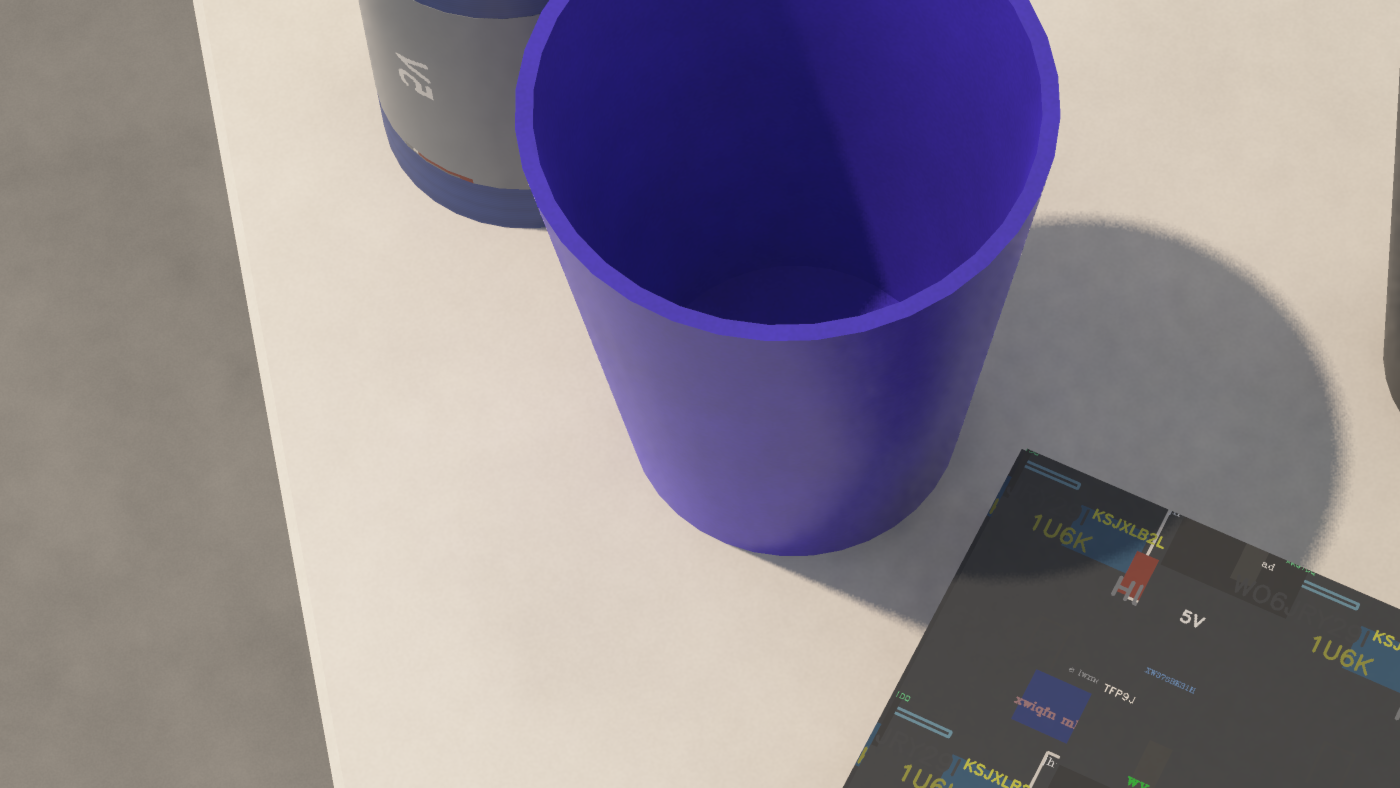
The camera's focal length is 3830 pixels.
For this image, determine the depth of the cup at [785, 226].
Answer:
73.2 centimetres
At what distance from the camera does the surface at [881, 328] appear?
Answer:
61.7 centimetres
How much is the distance from the cup at [785, 226] to the surface at [481, 115]?
Answer:
6.2 centimetres
What's the spatial distance between the surface at [881, 328] and the surface at [170, 99]?
Answer:
90.8 centimetres
Which lies at a shorter distance from the camera: the surface at [1318, 741] or the surface at [1064, 74]?
Answer:
the surface at [1318, 741]
depth from camera for the surface at [1204, 787]
Answer:
65.6 centimetres
